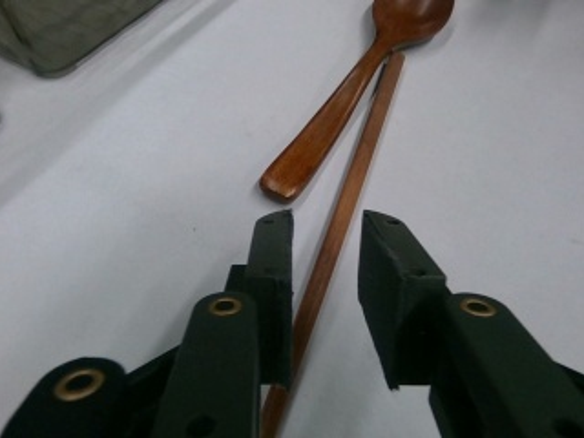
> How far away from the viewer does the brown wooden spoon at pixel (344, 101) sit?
18.2 cm
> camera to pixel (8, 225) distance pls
14.1 cm
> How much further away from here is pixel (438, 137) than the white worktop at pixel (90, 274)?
5.0 cm
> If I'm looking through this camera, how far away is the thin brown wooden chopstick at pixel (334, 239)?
14.7 cm
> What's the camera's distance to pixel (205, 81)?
19.0 cm
